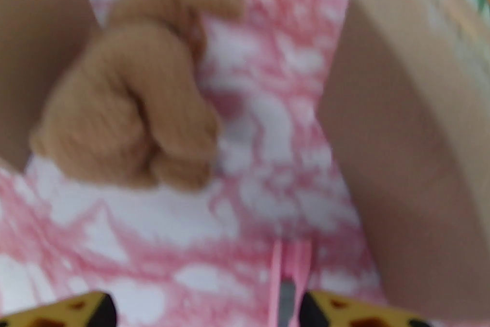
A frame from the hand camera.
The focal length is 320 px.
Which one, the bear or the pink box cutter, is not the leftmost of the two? The pink box cutter.
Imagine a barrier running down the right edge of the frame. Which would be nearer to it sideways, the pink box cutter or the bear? The pink box cutter.
